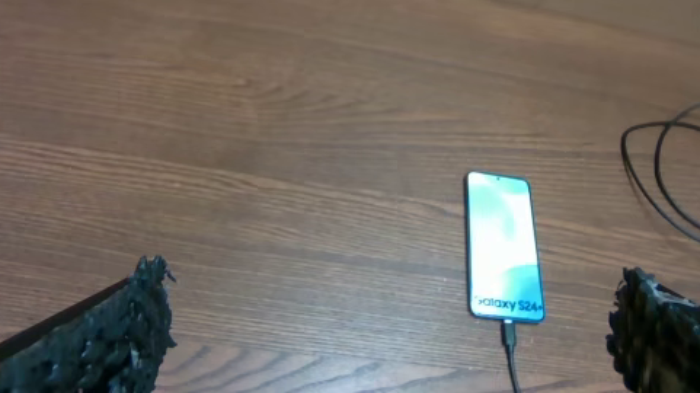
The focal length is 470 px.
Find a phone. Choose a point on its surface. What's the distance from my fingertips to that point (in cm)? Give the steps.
Where the fingertips would meet: at (393, 299), depth ≈ 9.5 cm
Phone: at (505, 278), depth ≈ 46.7 cm
Ahead = object depth - fingertip depth = 46.7 - 9.5 = 37.2 cm
Right of the fingertips ≈ 10.7 cm
Down from the fingertips ≈ 11.2 cm
Distance = √(ahead² + right² + down²) = √(37.2² + 10.7² + 11.2²) = 40.3 cm
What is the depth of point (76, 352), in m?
0.069
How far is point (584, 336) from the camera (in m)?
0.459
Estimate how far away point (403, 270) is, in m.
0.456
